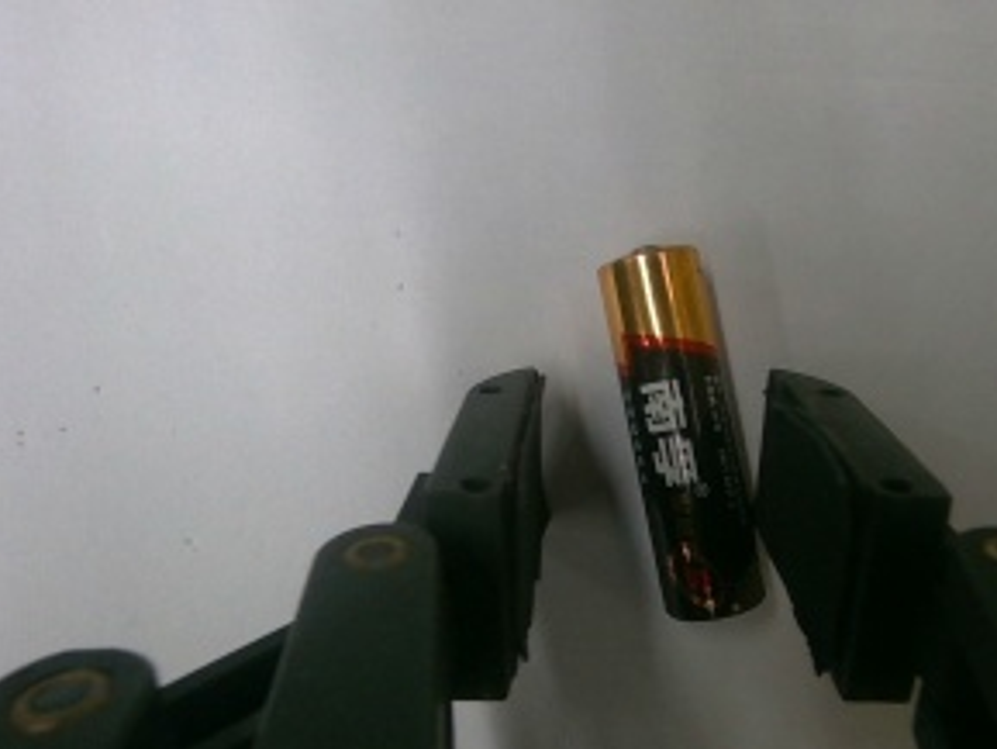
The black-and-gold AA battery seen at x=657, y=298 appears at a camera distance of 9.8 cm.
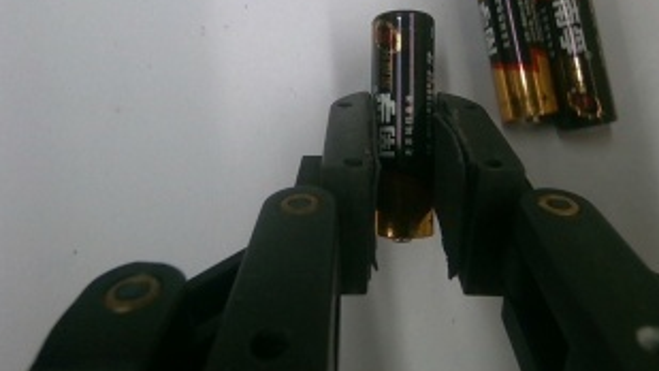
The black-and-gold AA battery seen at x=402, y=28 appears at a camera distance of 9.0 cm.
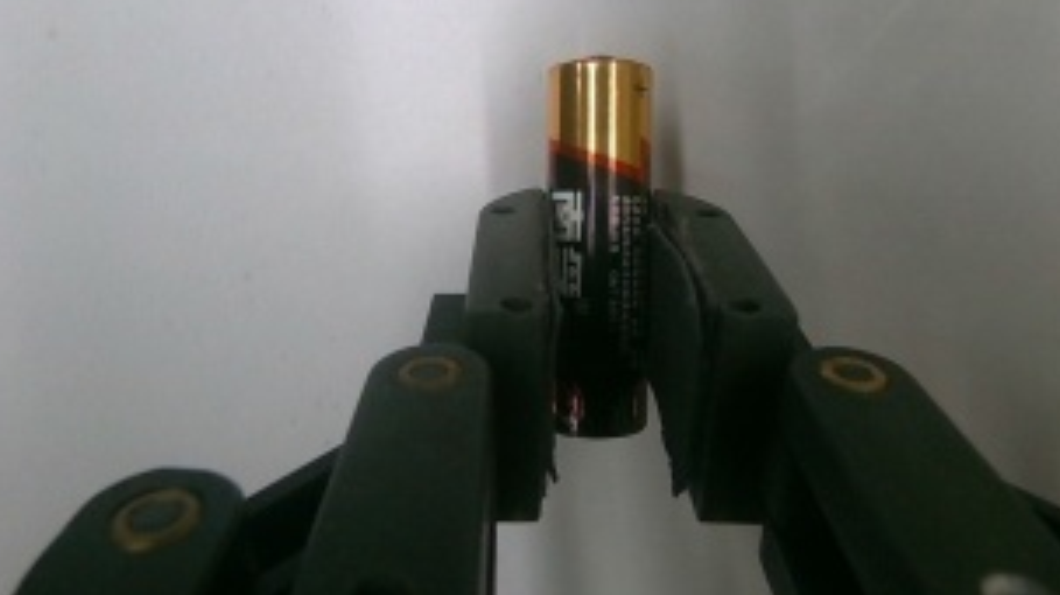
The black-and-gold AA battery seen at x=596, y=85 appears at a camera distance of 8.4 cm.
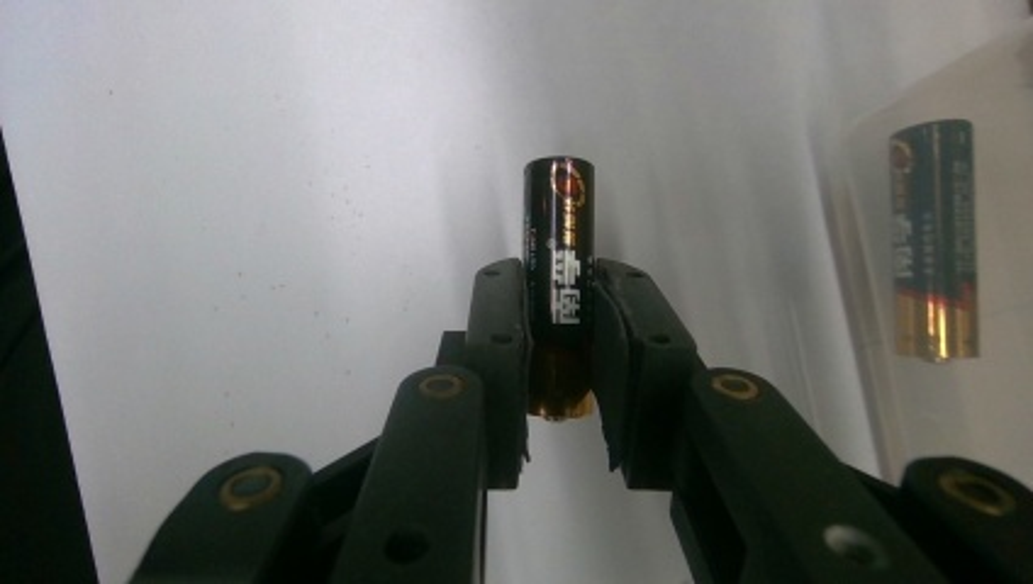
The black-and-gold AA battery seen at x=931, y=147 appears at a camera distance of 10.7 cm.
